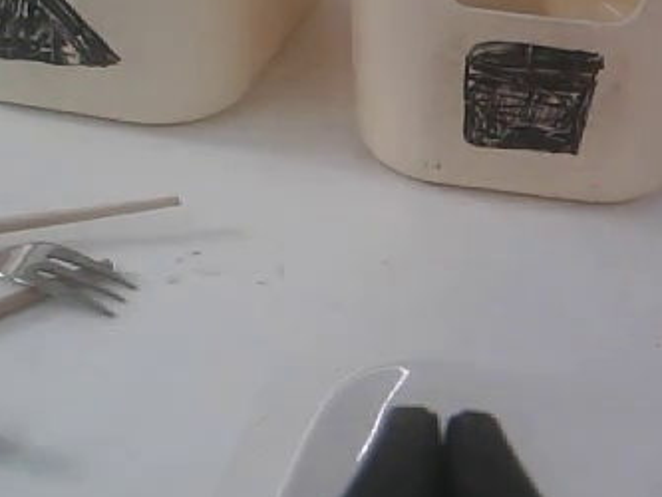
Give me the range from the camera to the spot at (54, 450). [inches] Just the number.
13.5
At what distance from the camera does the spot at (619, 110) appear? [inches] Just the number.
16.2
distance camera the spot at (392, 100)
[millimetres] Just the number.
443
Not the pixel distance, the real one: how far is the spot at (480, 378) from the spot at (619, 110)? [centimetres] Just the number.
13.7
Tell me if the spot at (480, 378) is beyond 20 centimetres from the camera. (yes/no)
Yes.
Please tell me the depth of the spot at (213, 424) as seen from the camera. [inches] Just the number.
13.8
